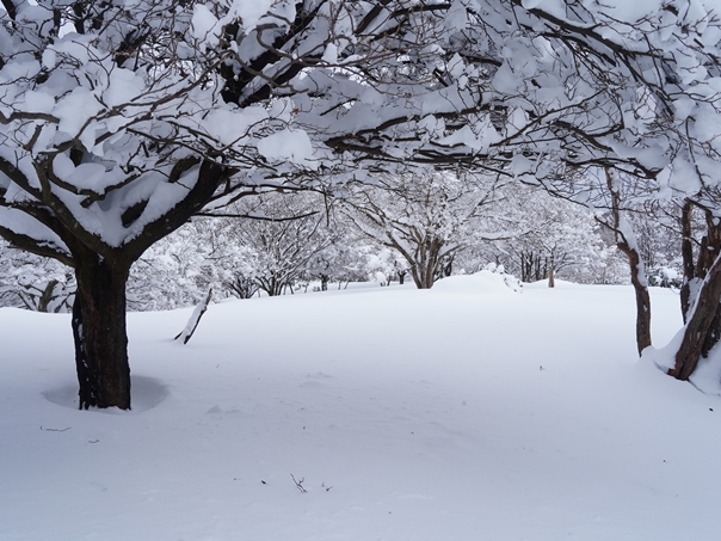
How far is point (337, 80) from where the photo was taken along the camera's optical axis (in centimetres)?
372

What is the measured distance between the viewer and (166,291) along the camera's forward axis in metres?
21.0

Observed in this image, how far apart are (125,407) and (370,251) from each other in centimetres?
2204

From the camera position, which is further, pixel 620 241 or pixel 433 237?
pixel 433 237

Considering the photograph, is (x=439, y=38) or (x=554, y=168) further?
(x=554, y=168)

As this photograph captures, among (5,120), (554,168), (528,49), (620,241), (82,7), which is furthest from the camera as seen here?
(620,241)

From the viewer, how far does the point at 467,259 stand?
39257 mm

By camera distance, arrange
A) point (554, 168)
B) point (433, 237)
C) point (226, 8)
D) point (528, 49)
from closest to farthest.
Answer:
point (226, 8), point (528, 49), point (554, 168), point (433, 237)

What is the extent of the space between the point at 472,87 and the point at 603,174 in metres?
5.92

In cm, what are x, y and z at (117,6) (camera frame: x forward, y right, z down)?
(343, -173, -188)

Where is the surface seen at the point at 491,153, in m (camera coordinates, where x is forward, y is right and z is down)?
(4.03, 1.08, -0.97)

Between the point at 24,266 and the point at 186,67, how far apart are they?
549 inches

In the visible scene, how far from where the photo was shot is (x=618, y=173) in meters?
5.87

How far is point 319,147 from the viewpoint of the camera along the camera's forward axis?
3.71 meters

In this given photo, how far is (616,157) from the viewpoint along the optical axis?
3841mm

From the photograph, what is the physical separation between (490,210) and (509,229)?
2.85m

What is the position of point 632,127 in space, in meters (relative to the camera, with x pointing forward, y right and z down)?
(2.94, 1.63, -0.86)

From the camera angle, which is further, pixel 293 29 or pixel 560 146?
pixel 560 146

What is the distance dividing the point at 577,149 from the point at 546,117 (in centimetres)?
81

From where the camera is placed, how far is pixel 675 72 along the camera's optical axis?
2.74 m

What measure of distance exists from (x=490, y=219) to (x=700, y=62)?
20.9 m

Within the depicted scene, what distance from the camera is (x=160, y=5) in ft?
10.7

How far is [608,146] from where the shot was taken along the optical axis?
3.40 metres
